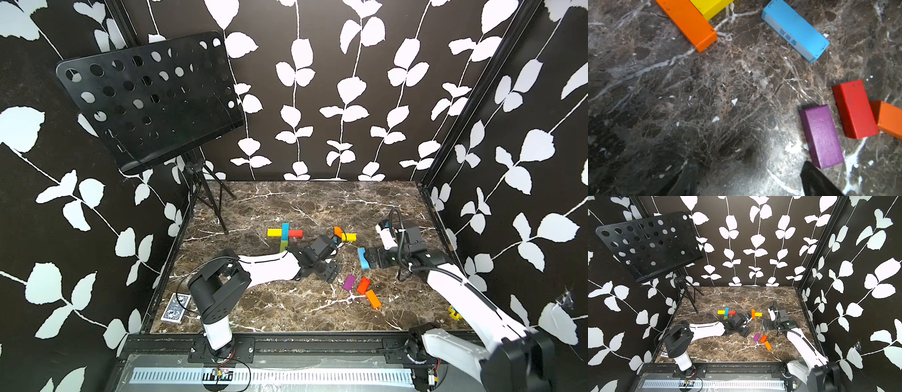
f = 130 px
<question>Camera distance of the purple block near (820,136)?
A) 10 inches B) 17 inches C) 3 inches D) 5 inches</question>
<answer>D</answer>
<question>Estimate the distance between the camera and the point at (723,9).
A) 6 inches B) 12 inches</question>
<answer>A</answer>
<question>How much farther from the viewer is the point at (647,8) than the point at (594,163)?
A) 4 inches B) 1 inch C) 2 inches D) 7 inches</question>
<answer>B</answer>
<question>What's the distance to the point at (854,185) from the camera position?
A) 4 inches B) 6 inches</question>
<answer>B</answer>
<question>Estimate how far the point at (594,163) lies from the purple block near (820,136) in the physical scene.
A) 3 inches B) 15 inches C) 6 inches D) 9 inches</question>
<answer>D</answer>
